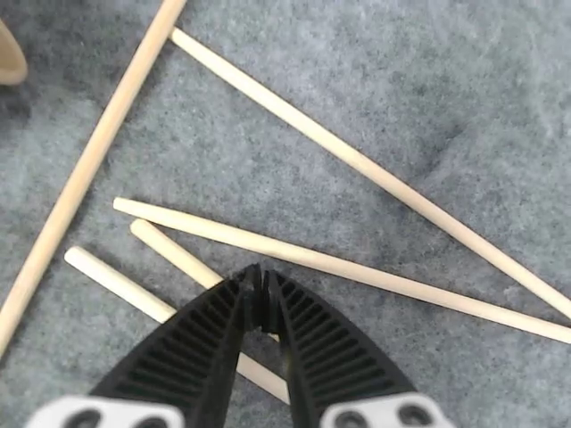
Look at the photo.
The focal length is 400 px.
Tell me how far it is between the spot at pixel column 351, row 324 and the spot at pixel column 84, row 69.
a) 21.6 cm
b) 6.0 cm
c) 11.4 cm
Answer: c
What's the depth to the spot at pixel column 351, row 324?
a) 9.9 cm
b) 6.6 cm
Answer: a
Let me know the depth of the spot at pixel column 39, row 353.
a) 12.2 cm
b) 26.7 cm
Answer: a
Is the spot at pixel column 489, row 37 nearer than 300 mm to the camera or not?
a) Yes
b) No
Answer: a
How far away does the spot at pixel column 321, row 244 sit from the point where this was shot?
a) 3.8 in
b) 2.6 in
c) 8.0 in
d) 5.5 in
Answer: d
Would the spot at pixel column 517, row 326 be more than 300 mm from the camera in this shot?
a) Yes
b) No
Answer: b
